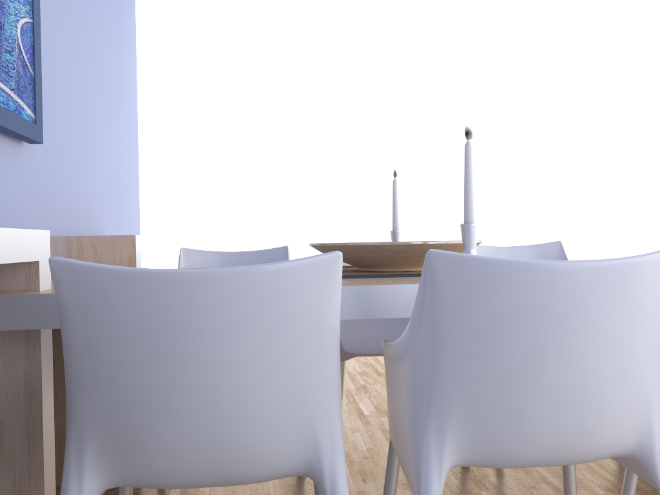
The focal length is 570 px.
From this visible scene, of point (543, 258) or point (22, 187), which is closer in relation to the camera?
point (22, 187)

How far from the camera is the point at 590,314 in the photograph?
2.91 ft

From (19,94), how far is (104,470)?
156cm

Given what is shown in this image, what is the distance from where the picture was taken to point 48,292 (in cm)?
110

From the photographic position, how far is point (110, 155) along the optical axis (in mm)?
3337

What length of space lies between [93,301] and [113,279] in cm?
5

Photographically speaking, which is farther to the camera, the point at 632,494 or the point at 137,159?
the point at 137,159

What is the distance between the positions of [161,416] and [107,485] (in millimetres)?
173

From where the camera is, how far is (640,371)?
95 centimetres

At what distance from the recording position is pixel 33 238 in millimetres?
1103

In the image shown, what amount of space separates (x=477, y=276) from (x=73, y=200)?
91.5 inches

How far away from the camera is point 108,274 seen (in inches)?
32.1

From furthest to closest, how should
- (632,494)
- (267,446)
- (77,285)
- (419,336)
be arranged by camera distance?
(632,494)
(419,336)
(267,446)
(77,285)

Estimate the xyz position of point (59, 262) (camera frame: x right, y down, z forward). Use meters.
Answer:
(-0.40, 0.02, 0.84)

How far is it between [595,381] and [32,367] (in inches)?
40.8

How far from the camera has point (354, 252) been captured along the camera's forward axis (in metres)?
1.48

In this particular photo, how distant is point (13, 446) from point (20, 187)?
1279 mm

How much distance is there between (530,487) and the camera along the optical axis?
1.85 meters

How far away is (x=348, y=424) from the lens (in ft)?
8.25

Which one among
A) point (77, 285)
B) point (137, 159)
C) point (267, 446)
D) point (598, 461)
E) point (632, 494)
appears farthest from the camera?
point (137, 159)

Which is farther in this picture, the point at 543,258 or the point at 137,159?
the point at 137,159

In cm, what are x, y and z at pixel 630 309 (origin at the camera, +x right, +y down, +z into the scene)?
(48, 10, 91)

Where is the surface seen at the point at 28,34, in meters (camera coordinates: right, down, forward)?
(-1.08, -0.76, 2.04)
